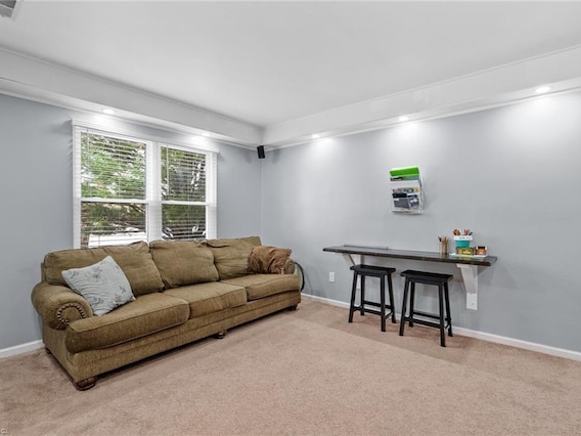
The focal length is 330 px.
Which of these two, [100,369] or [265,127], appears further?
[265,127]

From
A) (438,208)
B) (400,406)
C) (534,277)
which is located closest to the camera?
(400,406)

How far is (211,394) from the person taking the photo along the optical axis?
224 centimetres

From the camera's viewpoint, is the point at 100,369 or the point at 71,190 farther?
the point at 71,190

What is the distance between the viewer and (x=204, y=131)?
165 inches

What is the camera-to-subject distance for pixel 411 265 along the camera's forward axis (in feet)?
12.3

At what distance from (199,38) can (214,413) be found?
260 centimetres

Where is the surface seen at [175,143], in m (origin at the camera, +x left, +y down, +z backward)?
(1.46, -0.94, -4.16)

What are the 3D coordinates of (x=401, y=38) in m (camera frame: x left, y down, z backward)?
(-0.84, -1.35, -2.42)

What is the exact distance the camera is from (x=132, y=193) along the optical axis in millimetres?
3779

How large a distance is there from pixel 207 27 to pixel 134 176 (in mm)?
2121

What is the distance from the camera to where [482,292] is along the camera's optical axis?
10.6ft

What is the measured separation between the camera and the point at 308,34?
2.38 metres

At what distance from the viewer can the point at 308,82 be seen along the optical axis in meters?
3.23

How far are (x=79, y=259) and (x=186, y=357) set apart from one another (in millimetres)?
1322

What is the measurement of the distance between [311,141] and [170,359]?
10.8 feet

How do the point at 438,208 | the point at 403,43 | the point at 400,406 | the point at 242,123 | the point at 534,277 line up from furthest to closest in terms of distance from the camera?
1. the point at 242,123
2. the point at 438,208
3. the point at 534,277
4. the point at 403,43
5. the point at 400,406

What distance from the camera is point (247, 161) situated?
512 centimetres

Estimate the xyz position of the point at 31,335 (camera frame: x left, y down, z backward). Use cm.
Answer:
(237, 107, -303)

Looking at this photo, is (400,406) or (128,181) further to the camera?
(128,181)

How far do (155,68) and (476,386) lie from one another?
12.0 feet

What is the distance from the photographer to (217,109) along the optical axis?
408 centimetres

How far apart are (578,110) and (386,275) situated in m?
2.31
